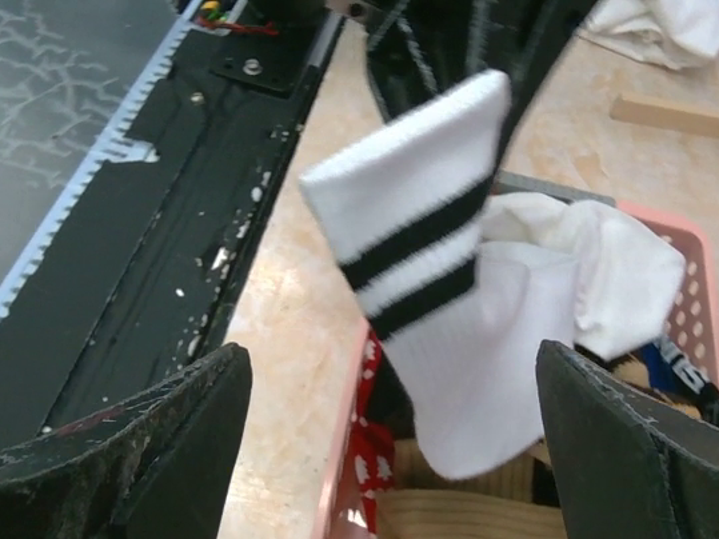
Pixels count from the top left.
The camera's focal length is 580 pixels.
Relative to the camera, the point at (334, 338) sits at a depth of 39.0 centimeters.
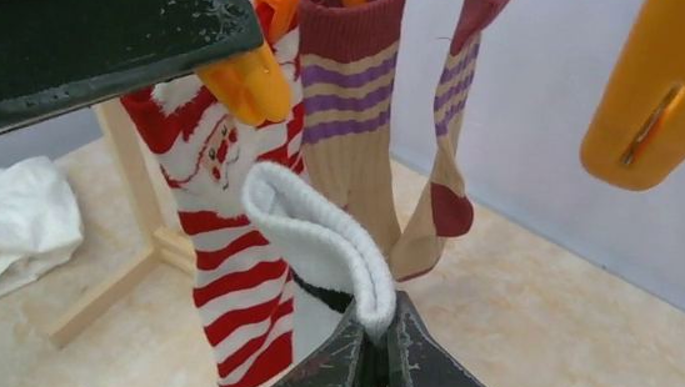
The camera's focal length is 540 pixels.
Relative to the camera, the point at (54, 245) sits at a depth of 56.8 centimeters.
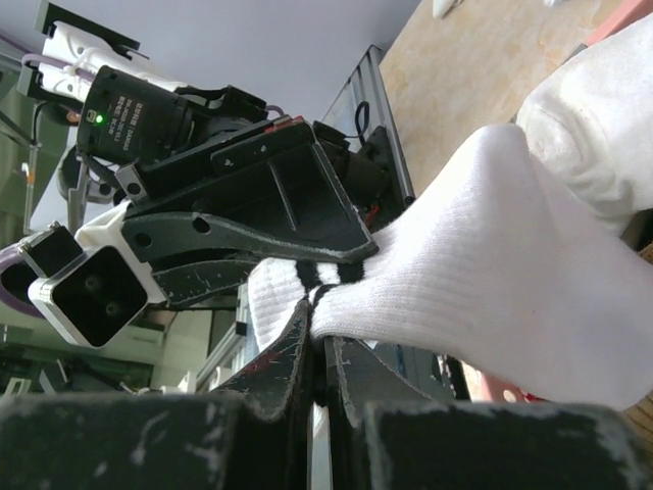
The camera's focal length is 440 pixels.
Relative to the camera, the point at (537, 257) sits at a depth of 14.2 centimeters.
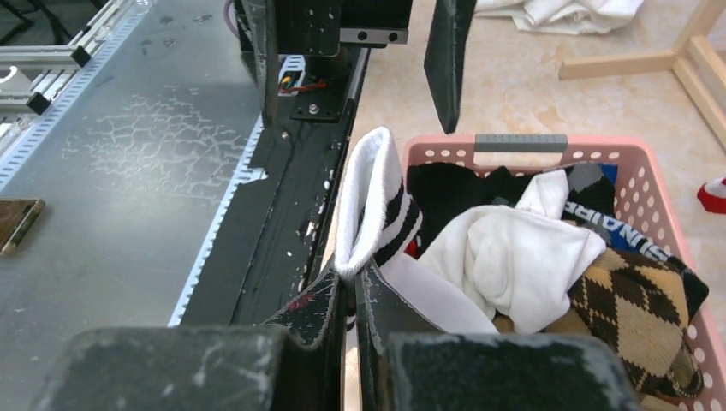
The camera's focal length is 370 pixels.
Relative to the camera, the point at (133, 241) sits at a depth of 43.3 centimeters.
